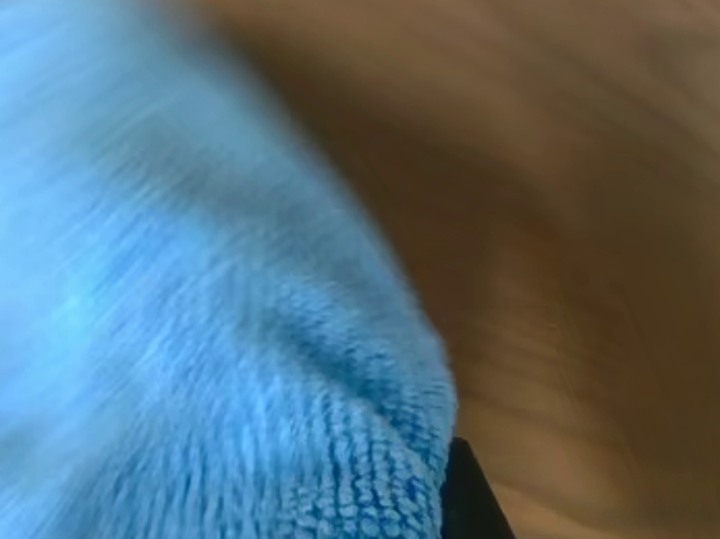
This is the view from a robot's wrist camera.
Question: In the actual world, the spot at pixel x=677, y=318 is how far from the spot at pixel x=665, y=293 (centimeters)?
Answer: approximately 1.4 centimetres

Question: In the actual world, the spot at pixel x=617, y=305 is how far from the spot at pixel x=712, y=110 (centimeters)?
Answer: approximately 12.7 centimetres

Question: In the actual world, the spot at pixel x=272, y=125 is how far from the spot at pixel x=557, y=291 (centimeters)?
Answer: approximately 15.0 centimetres

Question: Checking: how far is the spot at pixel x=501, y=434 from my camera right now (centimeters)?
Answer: approximately 29.4 centimetres

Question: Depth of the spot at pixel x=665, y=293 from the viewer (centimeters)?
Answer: approximately 32.3 centimetres

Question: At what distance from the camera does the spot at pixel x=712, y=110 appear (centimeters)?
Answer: approximately 34.6 centimetres

